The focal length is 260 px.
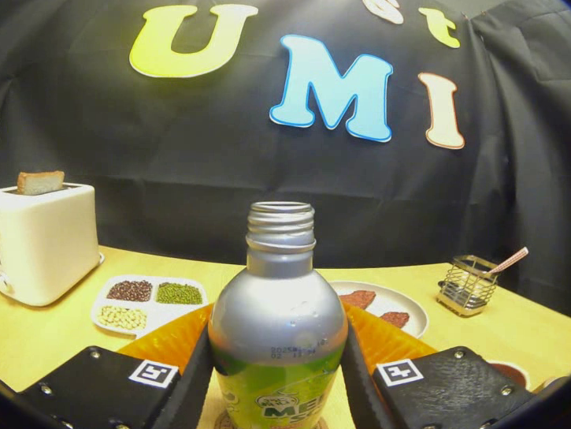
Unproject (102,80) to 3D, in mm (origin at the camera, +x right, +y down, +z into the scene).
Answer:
(-428, -354, 410)

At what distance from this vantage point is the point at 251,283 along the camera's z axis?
10.0cm

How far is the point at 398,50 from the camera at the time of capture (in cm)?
58.3

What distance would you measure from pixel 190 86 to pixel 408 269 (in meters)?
0.70

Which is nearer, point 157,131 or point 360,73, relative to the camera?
point 157,131

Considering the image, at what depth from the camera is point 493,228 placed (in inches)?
30.17

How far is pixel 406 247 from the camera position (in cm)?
67.0

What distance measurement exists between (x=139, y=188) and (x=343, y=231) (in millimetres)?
480

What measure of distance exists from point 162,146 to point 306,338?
52.0cm

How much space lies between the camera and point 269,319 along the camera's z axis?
0.09 meters

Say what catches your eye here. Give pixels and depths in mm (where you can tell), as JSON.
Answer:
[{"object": "wire basket", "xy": [467, 286]}, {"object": "toaster", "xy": [38, 245]}, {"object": "plate", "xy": [390, 304], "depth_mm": 365}, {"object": "uncapped bottle", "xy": [277, 336], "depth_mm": 86}]

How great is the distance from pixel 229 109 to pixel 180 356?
0.53 m

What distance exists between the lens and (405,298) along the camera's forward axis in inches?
14.04

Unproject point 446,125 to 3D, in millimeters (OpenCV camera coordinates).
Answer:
(517, -316, 660)

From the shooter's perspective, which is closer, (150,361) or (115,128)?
(150,361)

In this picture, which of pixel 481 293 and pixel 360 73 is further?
pixel 360 73

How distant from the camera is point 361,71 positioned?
22.03 inches

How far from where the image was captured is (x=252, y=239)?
9.9 centimetres
